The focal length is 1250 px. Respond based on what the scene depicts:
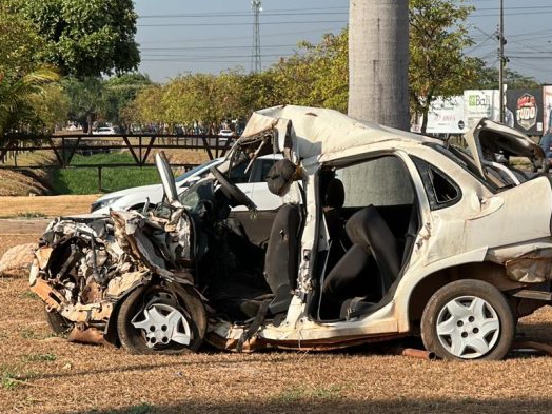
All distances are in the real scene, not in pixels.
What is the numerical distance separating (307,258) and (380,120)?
21.3 feet

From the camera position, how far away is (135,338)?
372 inches

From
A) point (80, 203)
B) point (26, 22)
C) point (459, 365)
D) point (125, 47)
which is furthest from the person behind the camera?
point (125, 47)

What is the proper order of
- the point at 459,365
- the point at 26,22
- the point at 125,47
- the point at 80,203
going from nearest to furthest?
1. the point at 459,365
2. the point at 80,203
3. the point at 26,22
4. the point at 125,47

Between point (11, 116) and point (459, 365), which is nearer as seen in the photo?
point (459, 365)

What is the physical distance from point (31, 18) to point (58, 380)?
4382cm

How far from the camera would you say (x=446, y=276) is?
29.8ft

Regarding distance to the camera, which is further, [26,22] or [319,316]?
[26,22]

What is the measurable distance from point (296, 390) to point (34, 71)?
31094 mm

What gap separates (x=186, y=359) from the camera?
916cm

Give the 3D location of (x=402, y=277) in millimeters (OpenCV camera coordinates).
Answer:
(911, 507, 8962)

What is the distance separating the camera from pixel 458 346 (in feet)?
29.2

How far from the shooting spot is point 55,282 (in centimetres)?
1005

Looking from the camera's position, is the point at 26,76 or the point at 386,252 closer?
the point at 386,252

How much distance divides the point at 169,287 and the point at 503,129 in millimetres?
2813

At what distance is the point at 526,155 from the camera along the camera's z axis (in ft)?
32.3

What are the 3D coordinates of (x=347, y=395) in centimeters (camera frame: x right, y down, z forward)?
(44, 117, 775)

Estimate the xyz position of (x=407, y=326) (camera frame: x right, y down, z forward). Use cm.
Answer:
(94, 85, 894)

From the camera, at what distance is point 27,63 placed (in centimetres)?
3522

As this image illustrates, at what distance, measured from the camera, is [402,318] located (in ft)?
29.3

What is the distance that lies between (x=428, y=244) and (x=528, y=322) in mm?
2819

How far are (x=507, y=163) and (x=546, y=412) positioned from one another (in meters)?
3.33

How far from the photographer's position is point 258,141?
9.76 metres
